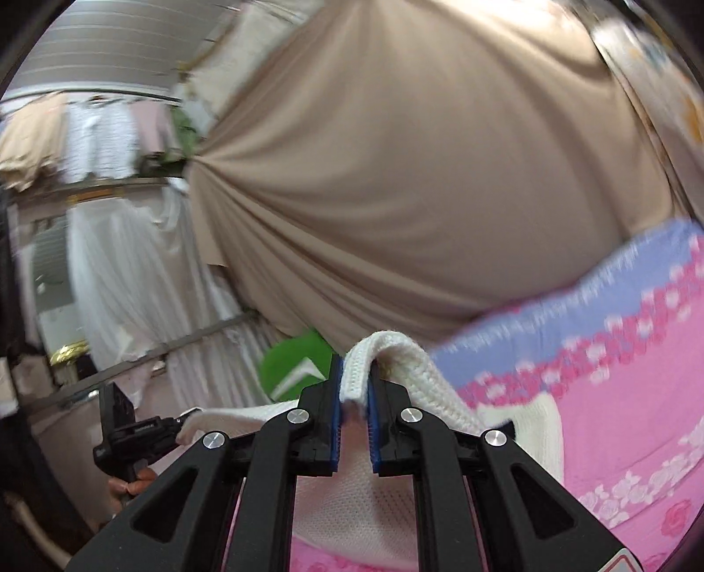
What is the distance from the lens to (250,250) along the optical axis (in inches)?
39.17

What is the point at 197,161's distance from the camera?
94.4cm

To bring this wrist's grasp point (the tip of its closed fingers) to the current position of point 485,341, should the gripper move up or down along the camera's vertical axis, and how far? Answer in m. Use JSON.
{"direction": "down", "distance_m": 0.068}

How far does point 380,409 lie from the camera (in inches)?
3.39

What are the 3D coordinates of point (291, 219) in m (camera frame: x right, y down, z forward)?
(-0.197, -0.241, 0.835)

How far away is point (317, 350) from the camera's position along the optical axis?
102.6cm

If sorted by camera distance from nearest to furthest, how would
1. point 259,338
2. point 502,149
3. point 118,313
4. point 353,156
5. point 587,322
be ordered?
point 587,322
point 502,149
point 353,156
point 118,313
point 259,338

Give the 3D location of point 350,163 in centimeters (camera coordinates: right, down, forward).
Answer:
(-0.6, -33.5, 64.4)

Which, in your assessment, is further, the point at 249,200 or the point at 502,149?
the point at 249,200

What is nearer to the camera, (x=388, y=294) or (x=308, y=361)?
(x=388, y=294)

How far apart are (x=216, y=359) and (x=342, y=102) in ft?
3.21

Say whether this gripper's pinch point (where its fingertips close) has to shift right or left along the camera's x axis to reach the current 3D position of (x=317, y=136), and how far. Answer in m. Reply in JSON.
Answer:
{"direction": "left", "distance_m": 0.098}

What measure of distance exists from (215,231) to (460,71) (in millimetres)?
1035

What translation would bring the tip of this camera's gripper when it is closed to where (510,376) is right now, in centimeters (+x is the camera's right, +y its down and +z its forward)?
(28.5, 11.1, 29.6)

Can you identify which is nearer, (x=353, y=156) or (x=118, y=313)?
(x=353, y=156)

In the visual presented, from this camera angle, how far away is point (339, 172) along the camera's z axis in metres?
0.67

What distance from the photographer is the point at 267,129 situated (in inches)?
29.01

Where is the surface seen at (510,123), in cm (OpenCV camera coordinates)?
(34.5, -37.7, 44.0)

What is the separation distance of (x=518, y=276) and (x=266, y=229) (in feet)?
2.62

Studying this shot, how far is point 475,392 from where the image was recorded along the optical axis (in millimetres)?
445

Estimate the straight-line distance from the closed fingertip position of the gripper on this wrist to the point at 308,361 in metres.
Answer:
0.93

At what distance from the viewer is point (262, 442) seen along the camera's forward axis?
6.7 centimetres

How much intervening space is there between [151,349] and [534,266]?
1241mm

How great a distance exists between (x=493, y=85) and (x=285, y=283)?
2.936 ft

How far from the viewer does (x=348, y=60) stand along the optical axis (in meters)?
0.53

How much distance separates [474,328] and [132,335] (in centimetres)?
113.2

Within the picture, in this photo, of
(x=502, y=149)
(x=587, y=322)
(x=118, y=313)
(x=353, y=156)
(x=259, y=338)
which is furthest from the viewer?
(x=259, y=338)
